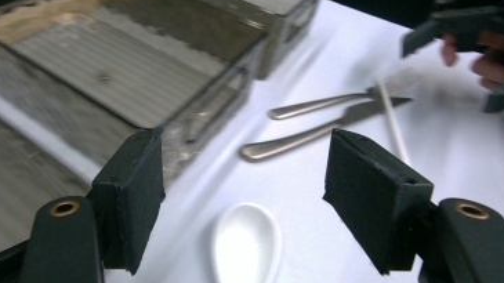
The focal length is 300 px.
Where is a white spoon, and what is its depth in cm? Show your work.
Position in the image: (245, 249)
Endpoints: (211, 249), (280, 249)
Span in the image = 280 - 211 = 69 px
Real span ~ 4.9 cm
Depth = focal length * real span / span in the image = 300 * 4.9 / 69 = 21.3 cm
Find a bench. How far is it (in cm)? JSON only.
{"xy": [343, 55], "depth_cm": 38.9}
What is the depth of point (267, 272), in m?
0.196
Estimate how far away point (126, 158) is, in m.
0.080
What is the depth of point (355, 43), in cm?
41.5
